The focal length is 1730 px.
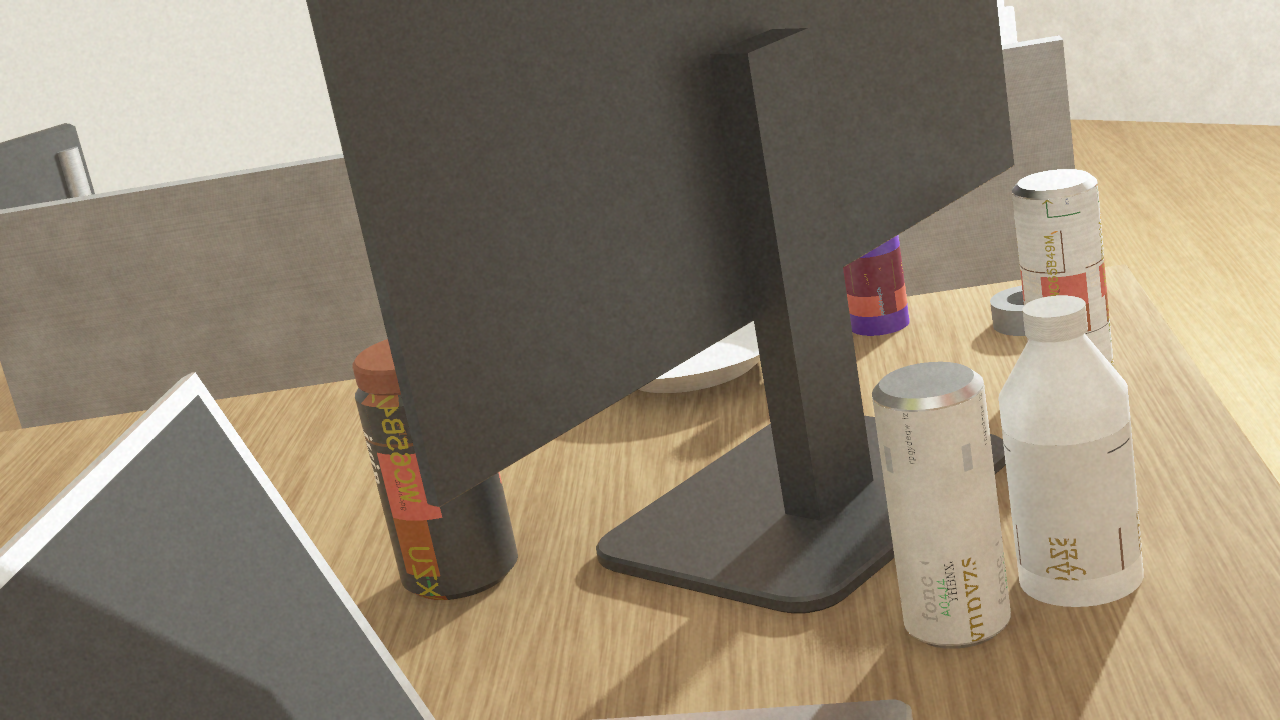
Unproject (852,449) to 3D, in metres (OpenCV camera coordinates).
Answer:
(0.123, 0.052, 0.999)

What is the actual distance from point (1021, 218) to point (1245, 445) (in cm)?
20.0

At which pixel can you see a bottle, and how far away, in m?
(1070, 463), 0.835 m

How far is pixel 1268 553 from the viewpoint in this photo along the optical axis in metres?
0.879

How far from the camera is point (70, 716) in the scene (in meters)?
0.618

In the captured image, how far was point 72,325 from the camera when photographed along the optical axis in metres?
1.684

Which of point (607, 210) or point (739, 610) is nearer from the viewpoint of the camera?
point (607, 210)

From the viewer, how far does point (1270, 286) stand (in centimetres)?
328.5

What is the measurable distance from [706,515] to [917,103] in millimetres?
286

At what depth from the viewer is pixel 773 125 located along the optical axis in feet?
2.993

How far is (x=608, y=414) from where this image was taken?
1220 millimetres

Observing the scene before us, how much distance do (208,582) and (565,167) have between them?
26.1 cm

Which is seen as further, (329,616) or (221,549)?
(329,616)

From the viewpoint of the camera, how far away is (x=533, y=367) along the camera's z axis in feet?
2.730

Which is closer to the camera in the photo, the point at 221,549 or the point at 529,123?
the point at 221,549

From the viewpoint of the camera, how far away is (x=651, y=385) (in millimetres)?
1221

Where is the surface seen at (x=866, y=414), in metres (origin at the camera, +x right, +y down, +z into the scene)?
(0.149, 0.036, 1.139)

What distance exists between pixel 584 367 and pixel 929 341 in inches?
17.74
